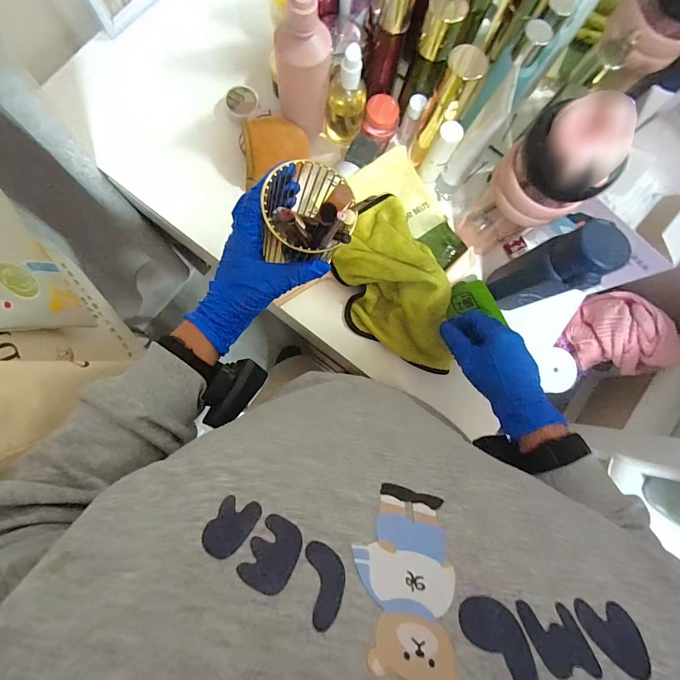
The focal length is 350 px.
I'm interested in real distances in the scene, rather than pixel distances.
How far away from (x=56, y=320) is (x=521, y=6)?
0.633 meters

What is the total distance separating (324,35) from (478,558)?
0.491 meters

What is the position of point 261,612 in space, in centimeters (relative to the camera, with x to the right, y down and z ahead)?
(-2.9, 9.9, 12.7)

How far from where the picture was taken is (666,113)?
1.178ft

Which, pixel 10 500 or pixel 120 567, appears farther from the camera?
pixel 10 500

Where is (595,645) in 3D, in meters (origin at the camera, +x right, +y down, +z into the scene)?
(0.099, 0.118, 0.135)

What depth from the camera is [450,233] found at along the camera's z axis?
501 millimetres

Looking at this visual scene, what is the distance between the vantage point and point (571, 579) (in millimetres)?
155

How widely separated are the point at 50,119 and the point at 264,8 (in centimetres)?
33.4

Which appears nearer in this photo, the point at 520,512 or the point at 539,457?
the point at 520,512

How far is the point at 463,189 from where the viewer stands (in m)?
0.519

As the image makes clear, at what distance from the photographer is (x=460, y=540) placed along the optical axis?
159 mm

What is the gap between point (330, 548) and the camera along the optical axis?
0.486 feet

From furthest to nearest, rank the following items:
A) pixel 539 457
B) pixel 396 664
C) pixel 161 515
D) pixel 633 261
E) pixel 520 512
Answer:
pixel 633 261 → pixel 539 457 → pixel 520 512 → pixel 161 515 → pixel 396 664

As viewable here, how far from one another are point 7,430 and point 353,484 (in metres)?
0.268

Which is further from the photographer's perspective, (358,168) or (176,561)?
(358,168)

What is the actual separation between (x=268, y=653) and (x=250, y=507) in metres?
0.053

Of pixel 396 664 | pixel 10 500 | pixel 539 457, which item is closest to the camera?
pixel 396 664

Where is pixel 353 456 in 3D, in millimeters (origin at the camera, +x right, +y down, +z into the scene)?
(7, 64, 192)

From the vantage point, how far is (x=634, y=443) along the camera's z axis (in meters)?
0.492

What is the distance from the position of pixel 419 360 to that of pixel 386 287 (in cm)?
10.9

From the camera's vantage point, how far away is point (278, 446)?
192mm

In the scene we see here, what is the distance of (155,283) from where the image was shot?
911 millimetres
